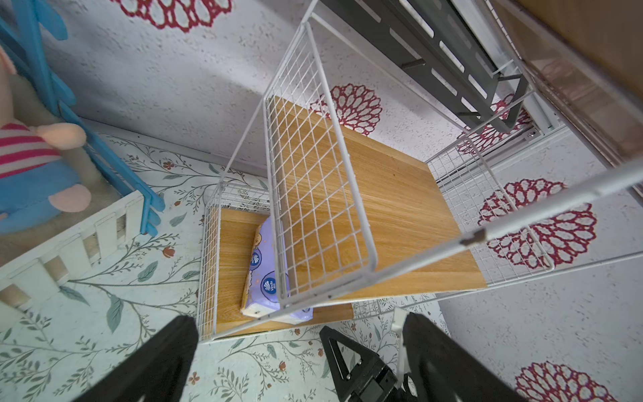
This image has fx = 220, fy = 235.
Prompt: What's the approach-axis offset to the crib from the fingertips?
Response: around 6.4 in

Prompt: Work out how far left or right the crib is from the claw.
Response: left by 8.2 in

